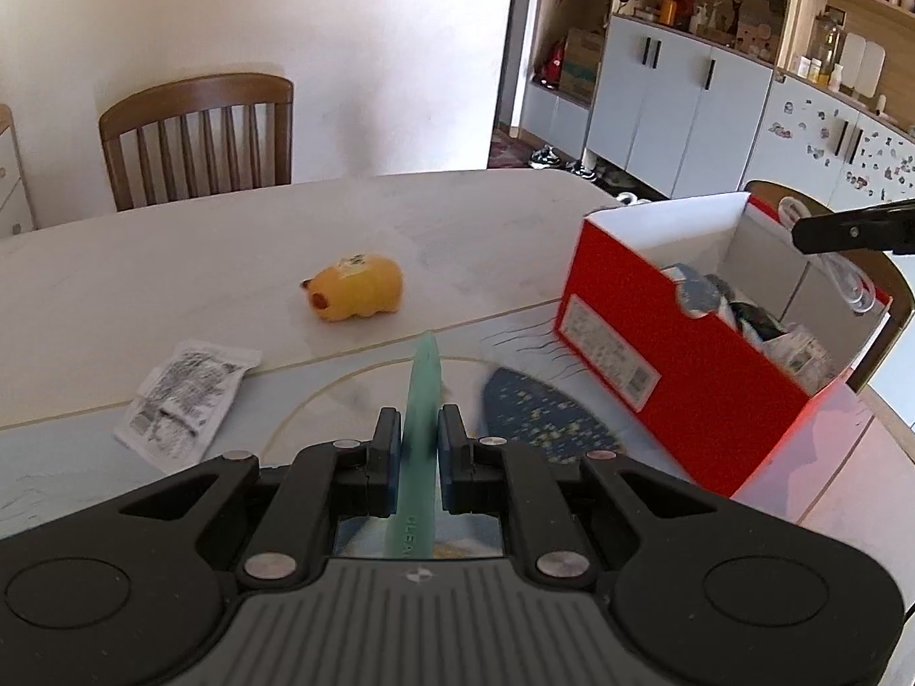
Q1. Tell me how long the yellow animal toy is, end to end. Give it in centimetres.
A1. 7.3

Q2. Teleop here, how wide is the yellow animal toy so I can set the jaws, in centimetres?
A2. 4.5

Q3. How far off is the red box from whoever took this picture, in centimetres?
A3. 26.6

